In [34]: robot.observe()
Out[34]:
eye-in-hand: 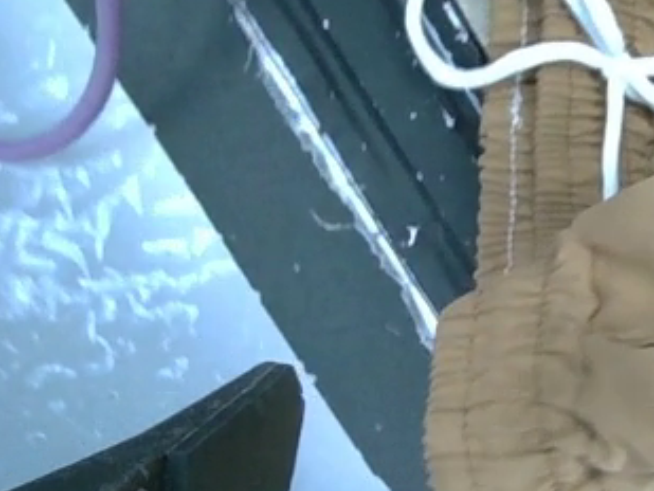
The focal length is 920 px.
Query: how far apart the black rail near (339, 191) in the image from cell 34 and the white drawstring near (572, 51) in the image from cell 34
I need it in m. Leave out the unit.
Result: 0.10
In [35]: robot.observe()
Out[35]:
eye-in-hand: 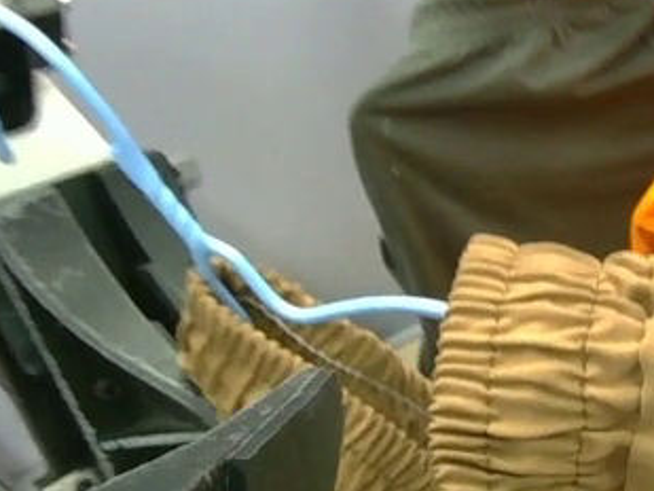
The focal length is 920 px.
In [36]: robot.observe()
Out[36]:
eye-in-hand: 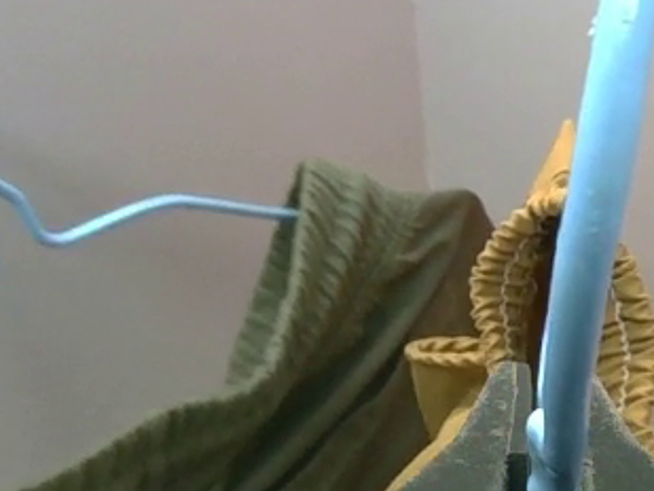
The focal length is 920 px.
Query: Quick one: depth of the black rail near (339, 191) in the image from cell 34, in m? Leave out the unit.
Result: 0.33
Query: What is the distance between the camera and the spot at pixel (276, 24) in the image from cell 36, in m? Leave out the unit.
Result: 0.64
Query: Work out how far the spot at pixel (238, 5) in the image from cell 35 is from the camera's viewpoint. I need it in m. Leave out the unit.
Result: 0.77
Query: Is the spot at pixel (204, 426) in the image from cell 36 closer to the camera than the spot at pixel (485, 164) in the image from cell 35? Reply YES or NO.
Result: YES
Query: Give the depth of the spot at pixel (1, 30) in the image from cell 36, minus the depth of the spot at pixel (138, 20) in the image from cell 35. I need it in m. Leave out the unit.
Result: -0.24
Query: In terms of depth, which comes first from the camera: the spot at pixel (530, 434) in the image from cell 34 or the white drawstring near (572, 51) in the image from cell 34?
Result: spot at pixel (530, 434) in the image from cell 34
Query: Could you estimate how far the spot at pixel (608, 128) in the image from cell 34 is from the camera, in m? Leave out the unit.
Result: 0.26
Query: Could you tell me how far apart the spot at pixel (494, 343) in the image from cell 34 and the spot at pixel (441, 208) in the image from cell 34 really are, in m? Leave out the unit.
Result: 0.11
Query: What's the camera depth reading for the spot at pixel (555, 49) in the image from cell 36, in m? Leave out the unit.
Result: 0.64
